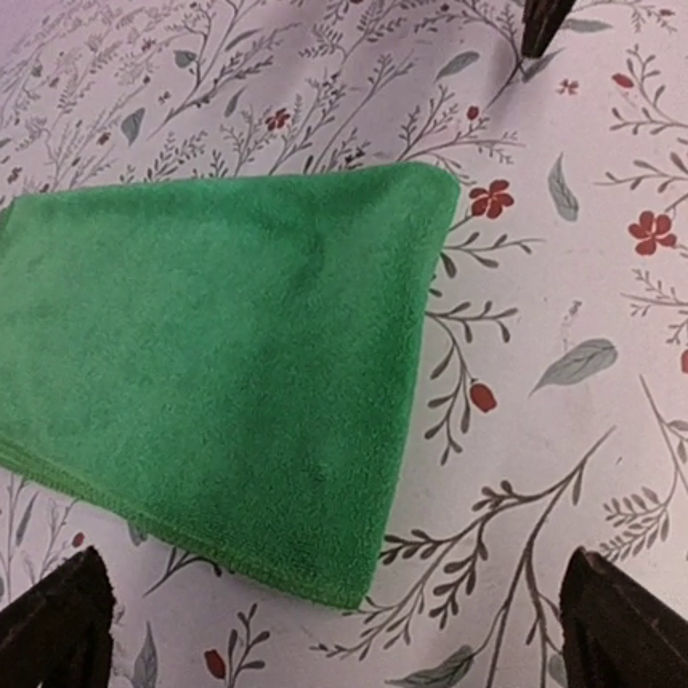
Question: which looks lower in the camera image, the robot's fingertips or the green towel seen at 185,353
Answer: the robot's fingertips

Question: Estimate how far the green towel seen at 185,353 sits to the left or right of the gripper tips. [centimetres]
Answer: left by 5.9

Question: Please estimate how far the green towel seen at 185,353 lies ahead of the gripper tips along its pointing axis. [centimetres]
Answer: 11.6

